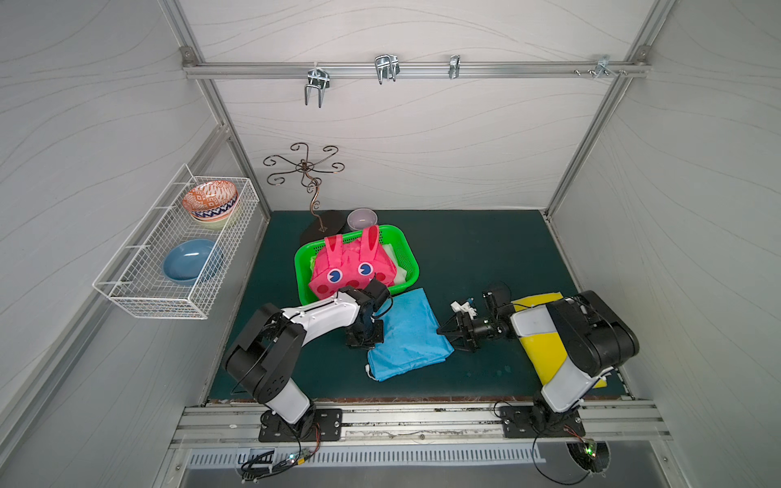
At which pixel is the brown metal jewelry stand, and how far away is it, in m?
(306, 168), 0.923 m
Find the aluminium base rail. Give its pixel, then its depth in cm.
(201, 426), 76.4 cm
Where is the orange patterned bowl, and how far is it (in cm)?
(208, 201), 74.7 cm
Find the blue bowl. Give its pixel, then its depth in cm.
(184, 261), 67.3 cm
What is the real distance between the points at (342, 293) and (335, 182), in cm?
62.7
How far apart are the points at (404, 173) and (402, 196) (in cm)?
10.4
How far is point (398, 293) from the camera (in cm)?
96.5
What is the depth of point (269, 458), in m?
0.735
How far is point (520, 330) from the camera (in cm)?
69.7
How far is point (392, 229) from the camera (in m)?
1.064
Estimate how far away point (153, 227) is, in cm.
65.1
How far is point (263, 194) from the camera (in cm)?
117.4
